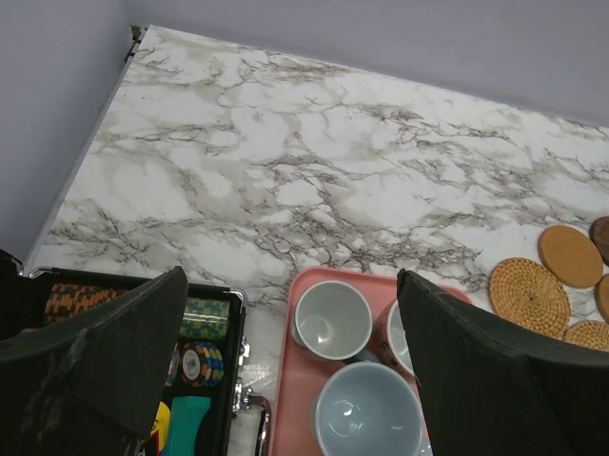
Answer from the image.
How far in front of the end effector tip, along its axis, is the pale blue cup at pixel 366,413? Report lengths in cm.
0.6 cm
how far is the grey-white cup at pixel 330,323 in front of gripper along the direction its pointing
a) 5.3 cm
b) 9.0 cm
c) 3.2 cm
b
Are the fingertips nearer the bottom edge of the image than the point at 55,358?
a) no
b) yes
a
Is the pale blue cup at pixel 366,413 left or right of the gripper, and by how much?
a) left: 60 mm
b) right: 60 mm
b
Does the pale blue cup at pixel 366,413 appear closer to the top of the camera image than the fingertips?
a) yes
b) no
b
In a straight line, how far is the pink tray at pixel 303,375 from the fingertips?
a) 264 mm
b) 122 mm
a
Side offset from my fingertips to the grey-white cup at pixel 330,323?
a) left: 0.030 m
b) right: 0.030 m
b
